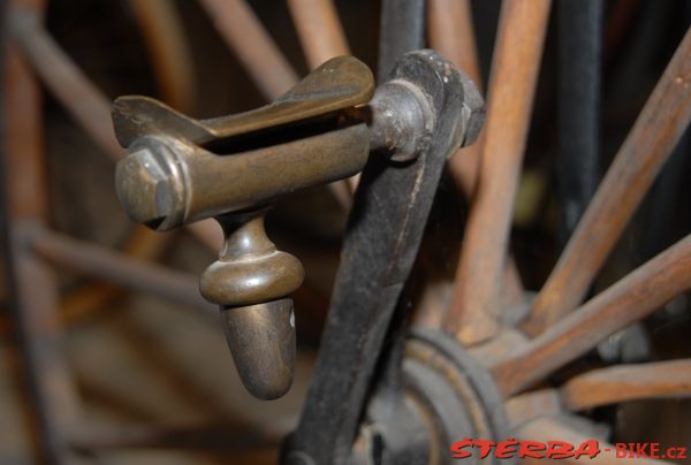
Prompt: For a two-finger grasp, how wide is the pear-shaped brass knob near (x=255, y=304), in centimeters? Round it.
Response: 3

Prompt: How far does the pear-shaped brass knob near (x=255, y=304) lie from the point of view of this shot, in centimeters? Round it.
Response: 54

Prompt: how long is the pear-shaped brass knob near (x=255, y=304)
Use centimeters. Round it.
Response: 6

